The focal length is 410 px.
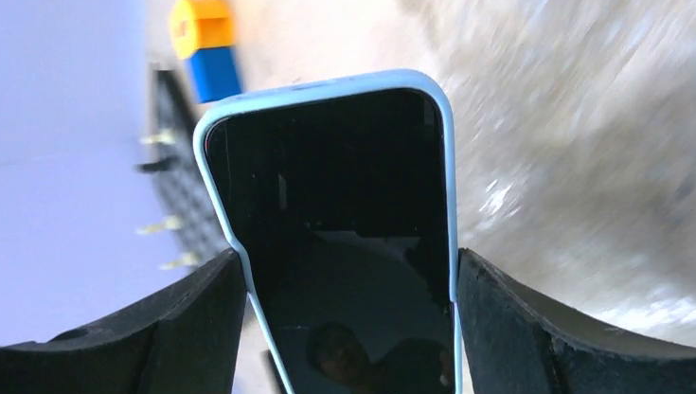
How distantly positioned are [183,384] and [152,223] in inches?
35.84

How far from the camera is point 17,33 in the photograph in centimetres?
54.2

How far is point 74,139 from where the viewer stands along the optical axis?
2.694ft

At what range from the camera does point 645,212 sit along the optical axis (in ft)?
0.407

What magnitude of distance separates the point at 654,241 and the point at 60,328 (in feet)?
3.098

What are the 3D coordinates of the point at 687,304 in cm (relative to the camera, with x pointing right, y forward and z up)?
(10.4, 12.1, -3.3)

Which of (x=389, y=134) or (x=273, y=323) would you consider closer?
(x=389, y=134)

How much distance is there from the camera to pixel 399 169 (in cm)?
12.1

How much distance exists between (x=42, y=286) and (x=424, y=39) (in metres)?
0.901

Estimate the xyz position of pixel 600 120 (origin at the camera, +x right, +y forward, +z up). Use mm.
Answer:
(80, 128, 24)

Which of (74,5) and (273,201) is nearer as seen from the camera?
(273,201)

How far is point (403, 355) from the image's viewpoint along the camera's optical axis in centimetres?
15.8

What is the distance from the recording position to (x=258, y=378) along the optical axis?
25.91 inches

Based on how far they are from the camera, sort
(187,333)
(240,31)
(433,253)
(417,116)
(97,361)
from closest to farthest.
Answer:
(97,361), (187,333), (417,116), (433,253), (240,31)

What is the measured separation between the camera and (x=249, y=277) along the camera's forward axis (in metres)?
0.139

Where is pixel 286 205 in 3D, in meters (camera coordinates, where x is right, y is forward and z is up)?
(-0.019, 0.129, -0.003)

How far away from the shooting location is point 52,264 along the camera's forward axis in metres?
0.806

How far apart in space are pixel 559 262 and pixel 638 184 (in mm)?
43

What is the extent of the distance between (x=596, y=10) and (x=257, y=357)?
2.032ft

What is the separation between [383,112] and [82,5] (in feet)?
1.976

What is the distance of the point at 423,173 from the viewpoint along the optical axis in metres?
0.121

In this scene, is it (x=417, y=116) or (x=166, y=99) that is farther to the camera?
(x=166, y=99)

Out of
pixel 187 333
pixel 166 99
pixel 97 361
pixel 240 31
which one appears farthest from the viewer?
pixel 166 99
